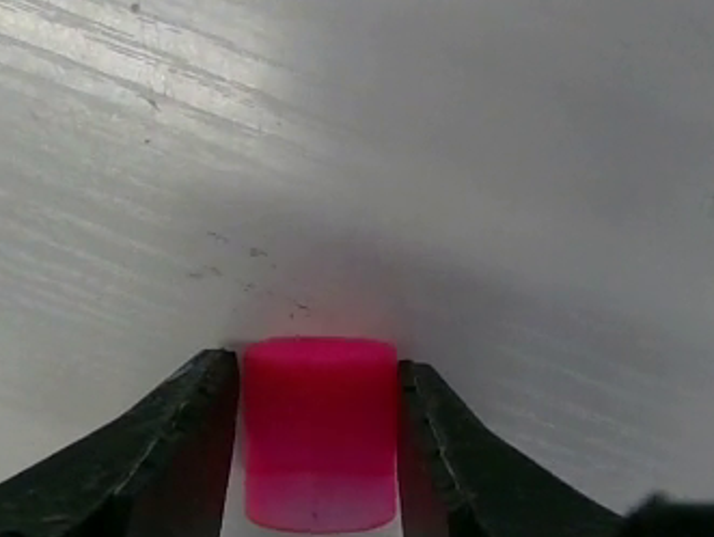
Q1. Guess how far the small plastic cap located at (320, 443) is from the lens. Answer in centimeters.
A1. About 14.2 centimeters.

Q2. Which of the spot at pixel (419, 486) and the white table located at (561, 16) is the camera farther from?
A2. The white table located at (561, 16).

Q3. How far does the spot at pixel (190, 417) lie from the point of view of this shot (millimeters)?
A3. About 116 millimeters.

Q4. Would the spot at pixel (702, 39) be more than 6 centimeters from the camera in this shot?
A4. Yes.

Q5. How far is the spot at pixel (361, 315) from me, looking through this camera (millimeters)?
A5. About 150 millimeters.

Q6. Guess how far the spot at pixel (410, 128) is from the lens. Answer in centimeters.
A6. About 14.3 centimeters.

